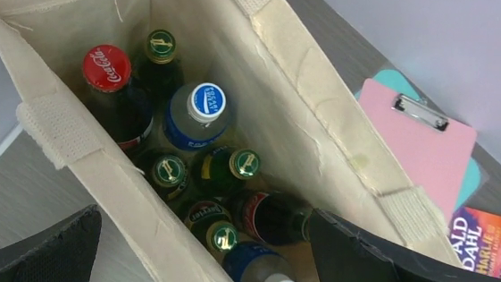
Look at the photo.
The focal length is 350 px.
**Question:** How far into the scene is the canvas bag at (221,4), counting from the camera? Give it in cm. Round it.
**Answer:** Approx. 23 cm

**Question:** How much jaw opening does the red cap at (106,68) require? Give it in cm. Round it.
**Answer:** Approx. 3 cm

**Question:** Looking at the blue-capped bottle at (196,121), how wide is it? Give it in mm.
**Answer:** Approx. 61 mm

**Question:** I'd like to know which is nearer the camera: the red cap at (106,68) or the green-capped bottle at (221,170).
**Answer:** The red cap

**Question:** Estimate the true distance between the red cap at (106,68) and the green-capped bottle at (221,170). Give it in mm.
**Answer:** Approx. 186 mm

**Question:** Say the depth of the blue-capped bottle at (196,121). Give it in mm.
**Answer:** Approx. 314 mm

